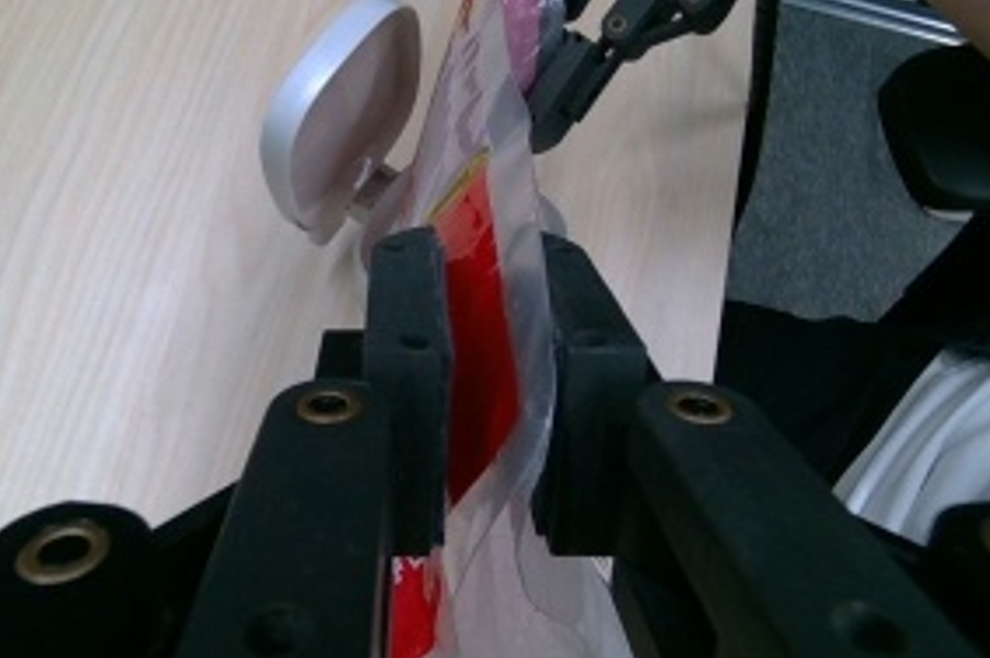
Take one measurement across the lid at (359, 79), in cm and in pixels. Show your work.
Physical size ≈ 7.4 cm
Opposite edges: (278, 205), (406, 9)
Size in the image = √((406 - 278)² + (205 - 9)²) = 234 px
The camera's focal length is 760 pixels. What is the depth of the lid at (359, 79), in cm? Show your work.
Distance = focal length × physical size / size in the image = 760 × 7.4 / 234 = 24.0 cm
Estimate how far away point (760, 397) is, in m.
0.45
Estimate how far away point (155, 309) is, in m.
0.38
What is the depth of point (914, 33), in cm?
120.4
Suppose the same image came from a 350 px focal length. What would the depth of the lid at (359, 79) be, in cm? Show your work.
Distance = focal length × physical size / size in the image = 350 × 7.4 / 234 = 11.1 cm
